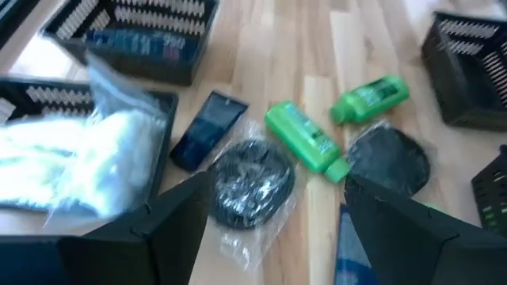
please estimate depth for the basket near (182, 17)
(1) 58.2 centimeters
(2) 31.4 centimeters
(3) 107.7 centimeters
(4) 199.3 centimeters
(2) 31.4 centimeters
What's your best estimate of how long the green bottle near (315, 150) is?
(1) 15.9 centimeters
(2) 9.6 centimeters
(2) 9.6 centimeters
